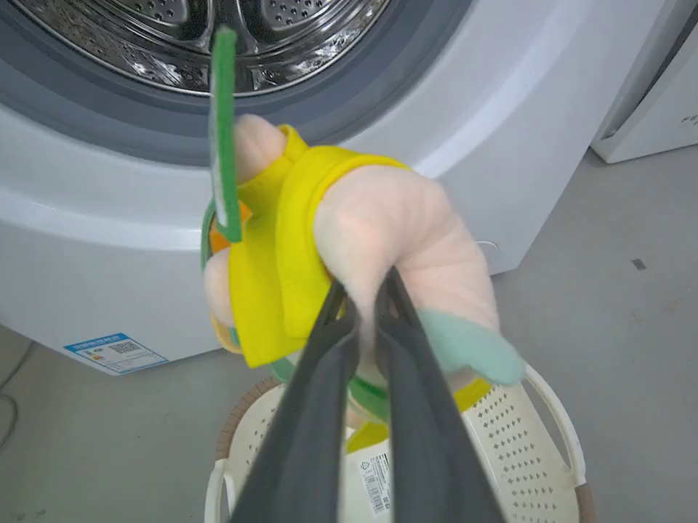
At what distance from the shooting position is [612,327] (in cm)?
51.2

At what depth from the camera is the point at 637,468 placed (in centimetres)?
41.4

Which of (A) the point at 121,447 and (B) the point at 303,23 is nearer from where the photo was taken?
(B) the point at 303,23

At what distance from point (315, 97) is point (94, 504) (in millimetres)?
549

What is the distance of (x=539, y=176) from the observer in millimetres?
364

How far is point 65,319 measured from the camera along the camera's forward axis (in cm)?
37.7

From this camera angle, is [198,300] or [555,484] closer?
[555,484]

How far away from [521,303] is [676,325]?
236mm

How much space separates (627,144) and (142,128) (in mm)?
784

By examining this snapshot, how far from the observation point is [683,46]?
0.474 meters

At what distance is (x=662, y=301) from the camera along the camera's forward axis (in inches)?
20.70

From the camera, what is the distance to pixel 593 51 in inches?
9.95

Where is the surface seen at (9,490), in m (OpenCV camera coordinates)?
(-0.444, 0.300, 0.471)

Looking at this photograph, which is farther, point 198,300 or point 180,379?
point 180,379

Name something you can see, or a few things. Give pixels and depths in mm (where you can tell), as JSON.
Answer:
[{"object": "toy", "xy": [379, 232]}, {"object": "basket", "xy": [539, 450], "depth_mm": 337}, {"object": "steel drum", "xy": [204, 36]}]

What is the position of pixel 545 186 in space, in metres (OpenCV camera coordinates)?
(0.219, -0.084, 0.381)

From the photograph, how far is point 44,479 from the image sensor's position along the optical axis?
476 millimetres

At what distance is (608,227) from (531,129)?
0.434 metres
